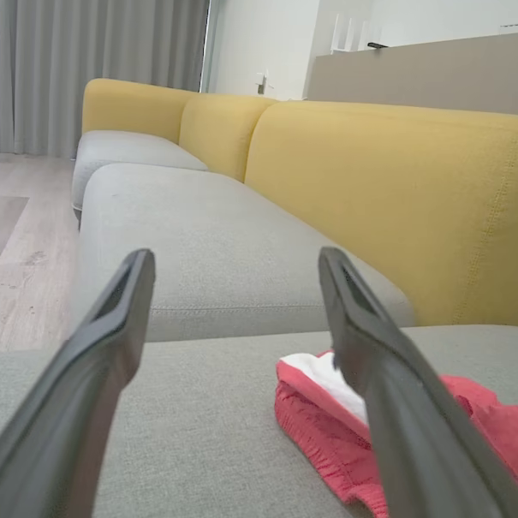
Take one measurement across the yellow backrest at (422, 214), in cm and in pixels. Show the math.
Real span: about 41.6 cm
Edge pixels: (415, 310), (431, 109)
Span in pixels = sqrt((431 - 415)^2 + (310 - 109)^2) = 202 px
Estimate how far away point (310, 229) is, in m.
1.009
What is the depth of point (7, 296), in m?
1.158
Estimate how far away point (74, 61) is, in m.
3.163
